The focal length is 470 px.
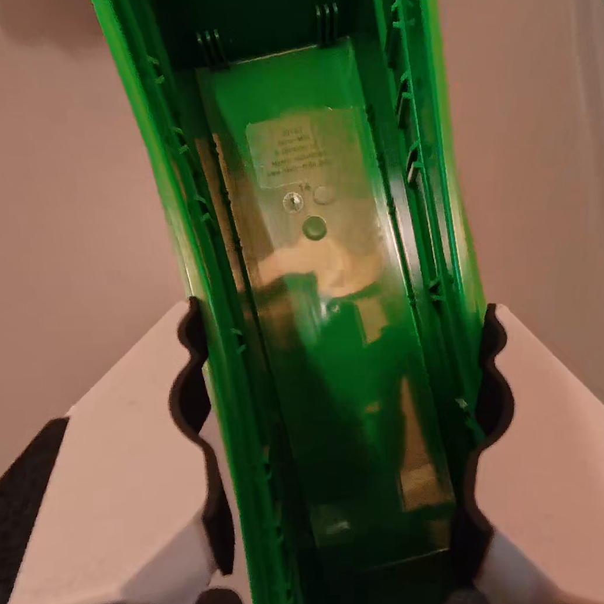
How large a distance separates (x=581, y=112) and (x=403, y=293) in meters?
0.17

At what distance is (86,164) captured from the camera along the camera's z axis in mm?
290

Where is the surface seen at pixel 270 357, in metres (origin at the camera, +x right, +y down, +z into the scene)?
(-0.013, 0.028, 0.216)

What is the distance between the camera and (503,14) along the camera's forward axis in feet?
0.91

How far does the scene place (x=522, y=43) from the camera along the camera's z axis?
27.8 cm

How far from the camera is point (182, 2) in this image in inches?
8.12

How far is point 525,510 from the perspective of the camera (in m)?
0.07

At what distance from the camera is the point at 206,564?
0.07m

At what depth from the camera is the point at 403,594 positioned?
0.19 meters

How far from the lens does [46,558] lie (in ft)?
0.21

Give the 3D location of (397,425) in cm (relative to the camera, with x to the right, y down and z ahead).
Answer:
(4.6, 5.9, 21.1)

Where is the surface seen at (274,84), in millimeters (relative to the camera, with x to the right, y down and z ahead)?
(-10, -101, 239)

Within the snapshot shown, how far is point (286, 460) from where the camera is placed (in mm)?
194
